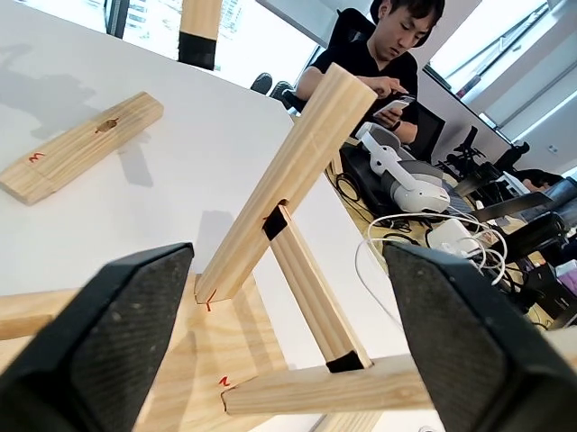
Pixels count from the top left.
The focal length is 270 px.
How big is the depth gap between pixel (x=101, y=223) and pixel (x=181, y=356)? Tell me briefly.
Answer:
Close to 5.6 cm.
How big is the depth gap between pixel (x=328, y=117) and pixel (x=456, y=309)? Tell me briefly.
Answer:
Close to 11.4 cm.
How big is the depth gap between pixel (x=48, y=64) and pixel (x=287, y=255)? Tell me briefly.
Answer:
Close to 15.4 cm.
